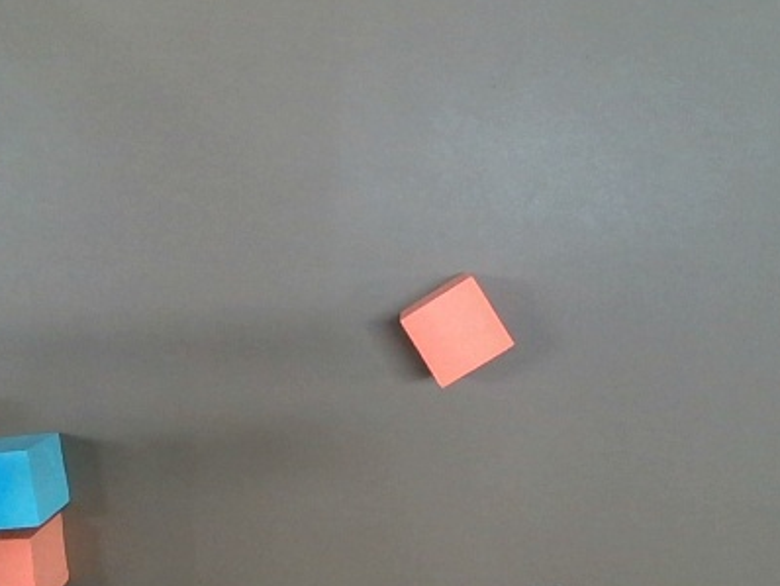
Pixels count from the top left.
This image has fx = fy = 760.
Shove the orange block at (453, 324) toward the blue block at (12, 479): does it go left or right in this picture?
Answer: left
Would the centre of the photo get closer to the blue block at (12, 479) if the blue block at (12, 479) were nudged slightly leftward?
Answer: no
